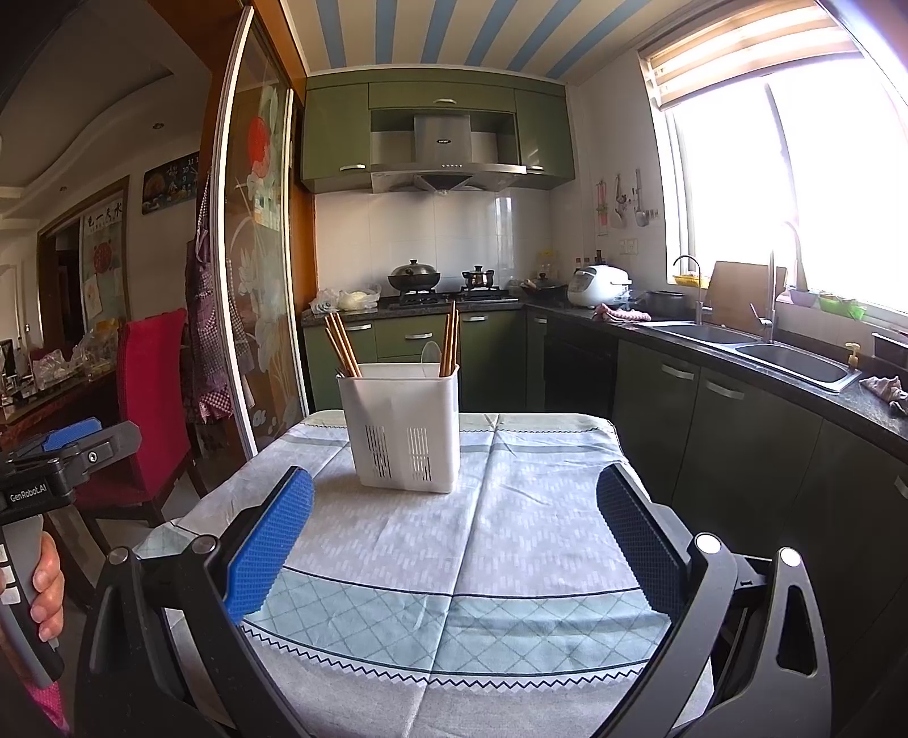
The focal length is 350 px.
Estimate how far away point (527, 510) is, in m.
0.388
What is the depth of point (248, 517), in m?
0.076
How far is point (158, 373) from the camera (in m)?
0.873
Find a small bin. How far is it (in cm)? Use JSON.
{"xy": [402, 413], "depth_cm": 40.2}
